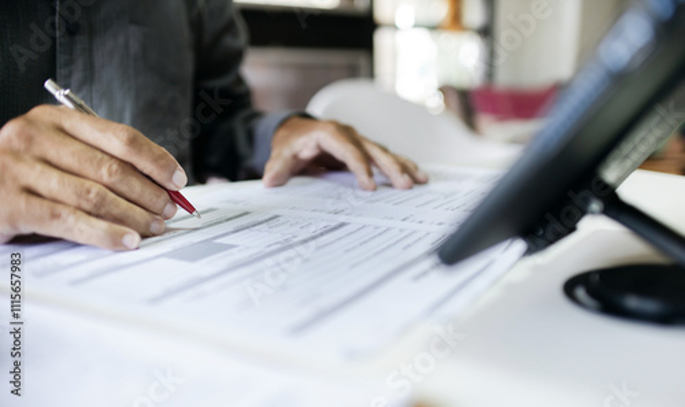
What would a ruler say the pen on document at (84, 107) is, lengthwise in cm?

13.0 cm

